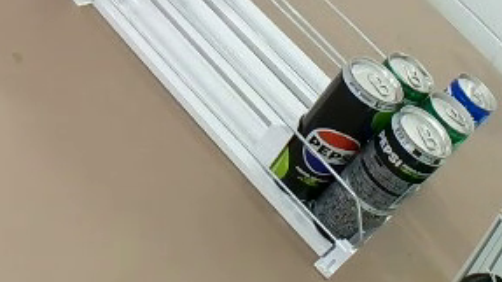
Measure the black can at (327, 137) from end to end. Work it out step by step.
Real span ≈ 13.6 cm
Opposite edges: (285, 186), (387, 70)
Apparent span = √((387 - 285)² + (186 - 70)²) = 154 px
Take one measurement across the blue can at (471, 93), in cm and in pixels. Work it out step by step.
Real span ≈ 4.8 cm
Opposite edges: (458, 78), (489, 114)
Apparent span = √((489 - 458)² + (114 - 78)²) = 48 px
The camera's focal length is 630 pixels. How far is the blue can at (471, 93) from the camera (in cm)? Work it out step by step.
Distance = focal length × real span / apparent span = 630 × 4.8 / 48 = 63.0 cm
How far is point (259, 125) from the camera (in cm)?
62.2
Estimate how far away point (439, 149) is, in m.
0.498
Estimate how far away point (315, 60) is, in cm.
77.7
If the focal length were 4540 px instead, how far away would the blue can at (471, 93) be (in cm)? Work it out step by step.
Distance = focal length × real span / apparent span = 4540 × 4.8 / 48 = 454.0 cm
